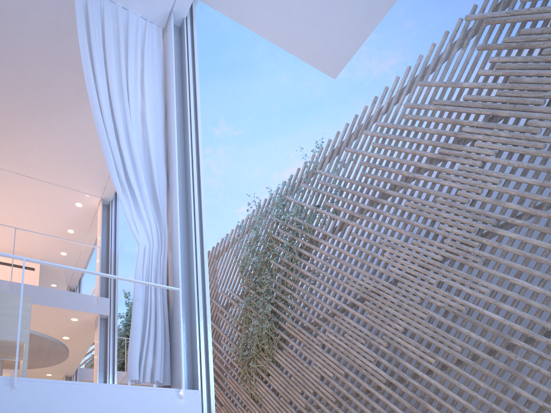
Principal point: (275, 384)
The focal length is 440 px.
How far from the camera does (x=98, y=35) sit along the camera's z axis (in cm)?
245

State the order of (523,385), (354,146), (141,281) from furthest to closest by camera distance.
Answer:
(354,146) > (523,385) > (141,281)

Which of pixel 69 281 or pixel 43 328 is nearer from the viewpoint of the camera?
pixel 43 328

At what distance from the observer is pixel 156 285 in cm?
206

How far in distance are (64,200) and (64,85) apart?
124 centimetres

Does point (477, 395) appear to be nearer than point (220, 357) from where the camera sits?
Yes

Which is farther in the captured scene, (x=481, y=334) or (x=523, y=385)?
(x=481, y=334)

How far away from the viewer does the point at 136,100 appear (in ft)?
8.15

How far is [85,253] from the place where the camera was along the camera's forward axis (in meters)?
4.94

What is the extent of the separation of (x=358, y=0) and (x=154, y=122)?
5.38 feet

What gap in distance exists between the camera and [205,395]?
6.80 feet

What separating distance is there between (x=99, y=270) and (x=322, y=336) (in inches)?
80.3

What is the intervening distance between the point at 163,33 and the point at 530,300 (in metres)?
2.78

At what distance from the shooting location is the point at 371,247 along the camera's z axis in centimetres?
368

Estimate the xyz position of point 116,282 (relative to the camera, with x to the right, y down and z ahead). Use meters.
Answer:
(-1.43, -0.92, 3.98)

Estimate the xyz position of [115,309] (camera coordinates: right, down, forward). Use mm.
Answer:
(-1411, -661, 3903)

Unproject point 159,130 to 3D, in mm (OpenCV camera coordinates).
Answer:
(-652, -1420, 2479)

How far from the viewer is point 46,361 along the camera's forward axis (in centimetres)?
243

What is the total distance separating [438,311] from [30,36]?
313 centimetres

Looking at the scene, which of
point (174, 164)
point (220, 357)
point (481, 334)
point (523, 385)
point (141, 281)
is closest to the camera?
point (141, 281)

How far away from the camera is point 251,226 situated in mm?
5095

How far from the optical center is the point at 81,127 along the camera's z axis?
11.0 ft

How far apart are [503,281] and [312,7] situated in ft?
7.13
